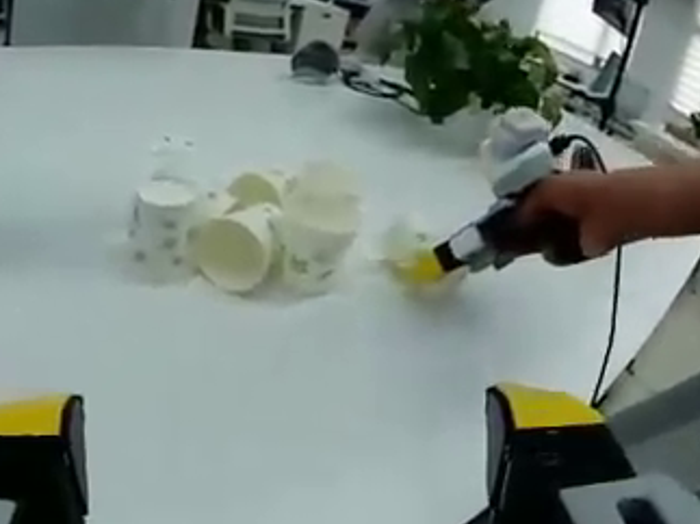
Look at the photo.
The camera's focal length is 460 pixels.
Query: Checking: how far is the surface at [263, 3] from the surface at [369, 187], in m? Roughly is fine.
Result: I get 2.49 m.
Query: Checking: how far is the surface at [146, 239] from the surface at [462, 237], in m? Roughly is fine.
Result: I get 0.29 m.
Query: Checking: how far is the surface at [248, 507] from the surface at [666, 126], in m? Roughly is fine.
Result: I get 4.35 m.
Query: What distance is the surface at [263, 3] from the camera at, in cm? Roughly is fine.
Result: Depth: 257 cm.
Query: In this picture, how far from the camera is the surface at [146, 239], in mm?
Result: The surface at [146, 239] sits about 376 mm away.
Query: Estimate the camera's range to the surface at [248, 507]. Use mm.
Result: Somewhere near 274 mm.
